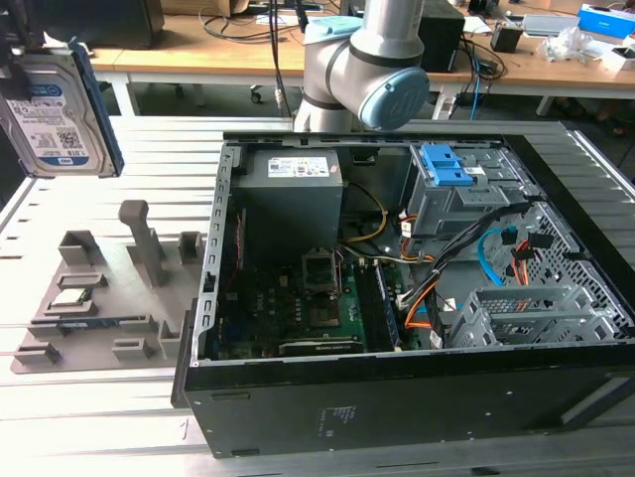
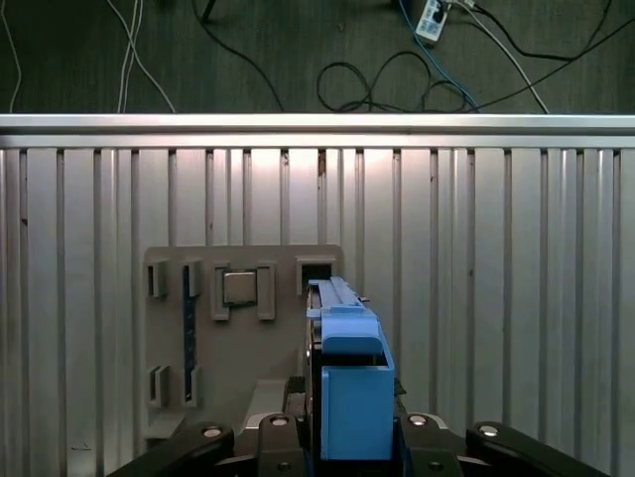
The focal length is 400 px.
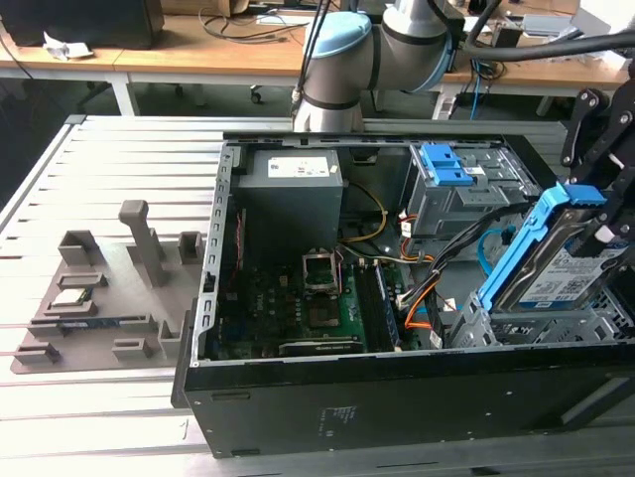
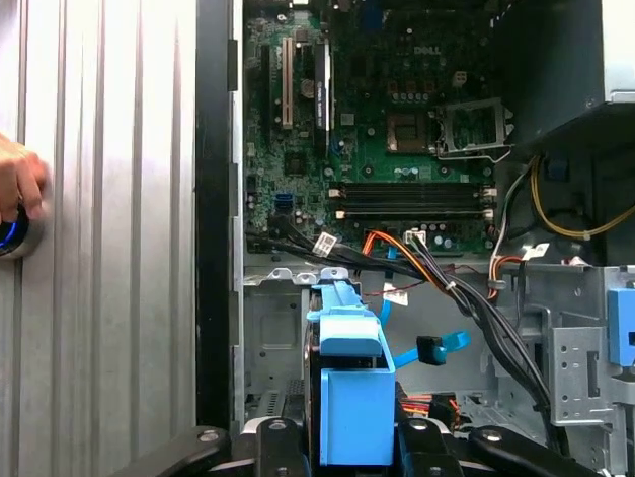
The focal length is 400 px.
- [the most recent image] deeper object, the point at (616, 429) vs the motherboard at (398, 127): motherboard at (398, 127)
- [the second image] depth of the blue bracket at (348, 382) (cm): 11.2
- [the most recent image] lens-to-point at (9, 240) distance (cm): 37.8
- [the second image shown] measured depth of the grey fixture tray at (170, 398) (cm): 40.7
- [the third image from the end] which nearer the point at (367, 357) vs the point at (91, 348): point at (367, 357)
